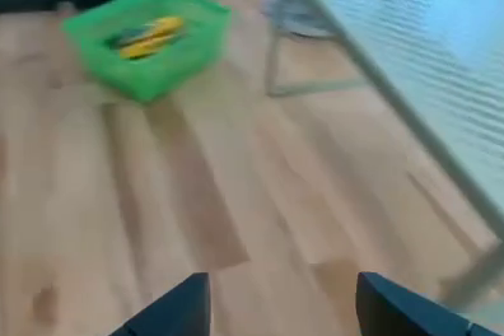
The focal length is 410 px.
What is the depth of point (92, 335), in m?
0.282
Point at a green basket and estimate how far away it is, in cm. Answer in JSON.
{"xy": [147, 77], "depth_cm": 41.4}
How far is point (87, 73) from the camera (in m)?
0.470
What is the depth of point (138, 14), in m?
0.488
